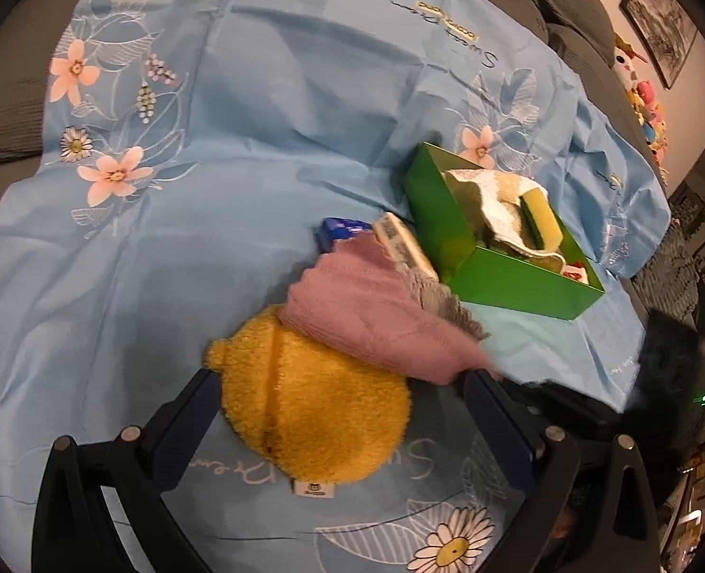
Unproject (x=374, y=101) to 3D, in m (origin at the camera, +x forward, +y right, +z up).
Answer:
(0.298, 0.027, 0.222)

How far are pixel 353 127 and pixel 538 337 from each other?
1.121ft

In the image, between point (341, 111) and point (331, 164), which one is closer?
point (341, 111)

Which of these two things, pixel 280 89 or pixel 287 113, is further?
pixel 287 113

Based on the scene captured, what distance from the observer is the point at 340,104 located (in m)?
0.300

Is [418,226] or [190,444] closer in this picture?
[190,444]

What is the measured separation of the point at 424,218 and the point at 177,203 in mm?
256

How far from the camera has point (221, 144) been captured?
31.1cm

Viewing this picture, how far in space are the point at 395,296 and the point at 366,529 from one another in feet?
0.499

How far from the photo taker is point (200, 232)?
0.740ft

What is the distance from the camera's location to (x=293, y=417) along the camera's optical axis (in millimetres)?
143

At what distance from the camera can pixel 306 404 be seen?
0.150 metres

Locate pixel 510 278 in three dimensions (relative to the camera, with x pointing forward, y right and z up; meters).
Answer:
(0.252, 0.154, 0.008)

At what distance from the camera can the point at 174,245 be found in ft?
0.688

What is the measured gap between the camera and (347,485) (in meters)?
0.148

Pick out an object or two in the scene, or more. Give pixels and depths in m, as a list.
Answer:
- yellow sponge (543, 215): 0.254 m
- pink fuzzy cloth (369, 321): 0.164 m
- blue sheet (251, 121): 0.301 m
- blue packet (341, 226): 0.248 m
- green box (510, 282): 0.256 m
- round yellow fuzzy cloth (313, 404): 0.151 m

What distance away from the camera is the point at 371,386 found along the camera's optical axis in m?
0.172

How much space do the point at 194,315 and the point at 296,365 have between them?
8.7 centimetres
